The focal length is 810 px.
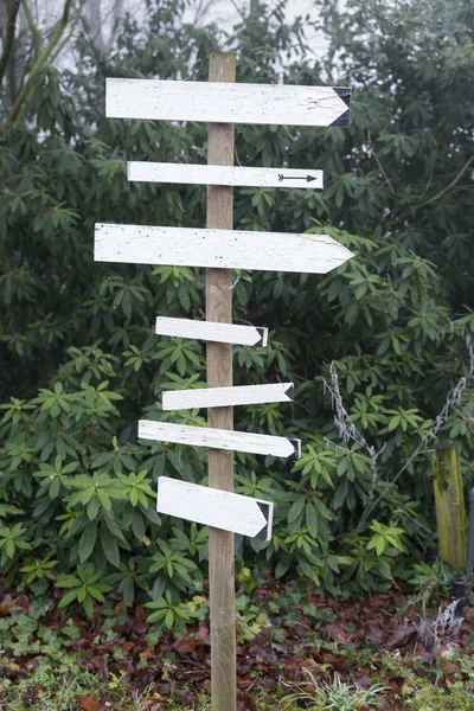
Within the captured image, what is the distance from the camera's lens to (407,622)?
4.00m

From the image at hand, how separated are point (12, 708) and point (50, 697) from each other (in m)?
0.17

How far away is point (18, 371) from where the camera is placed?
580 cm

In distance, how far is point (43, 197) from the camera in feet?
15.9

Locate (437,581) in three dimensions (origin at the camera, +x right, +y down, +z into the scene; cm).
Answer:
(104, 116, 415)

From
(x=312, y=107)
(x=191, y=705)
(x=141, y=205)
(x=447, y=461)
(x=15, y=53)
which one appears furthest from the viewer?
(x=15, y=53)

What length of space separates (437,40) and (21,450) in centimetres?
382

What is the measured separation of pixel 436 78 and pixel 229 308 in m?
3.49

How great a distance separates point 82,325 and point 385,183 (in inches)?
90.2

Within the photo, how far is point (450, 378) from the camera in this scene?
16.4ft

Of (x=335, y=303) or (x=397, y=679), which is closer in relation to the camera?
(x=397, y=679)

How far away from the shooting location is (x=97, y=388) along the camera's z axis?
4.30 m

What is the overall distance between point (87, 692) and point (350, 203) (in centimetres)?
326

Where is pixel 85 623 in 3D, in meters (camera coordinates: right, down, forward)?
(-0.75, 1.33, 3.99)

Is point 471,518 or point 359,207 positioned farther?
point 359,207

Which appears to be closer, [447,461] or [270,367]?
[447,461]

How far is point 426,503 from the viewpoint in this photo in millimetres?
4832

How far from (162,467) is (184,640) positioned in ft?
2.69

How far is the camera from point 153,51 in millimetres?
5852

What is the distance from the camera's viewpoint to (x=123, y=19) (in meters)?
6.40

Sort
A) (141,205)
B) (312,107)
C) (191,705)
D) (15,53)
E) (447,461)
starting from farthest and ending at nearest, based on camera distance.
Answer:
(15,53), (141,205), (447,461), (191,705), (312,107)

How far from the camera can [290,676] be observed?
11.9 ft

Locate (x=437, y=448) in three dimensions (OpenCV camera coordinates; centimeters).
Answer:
(104, 48, 418)
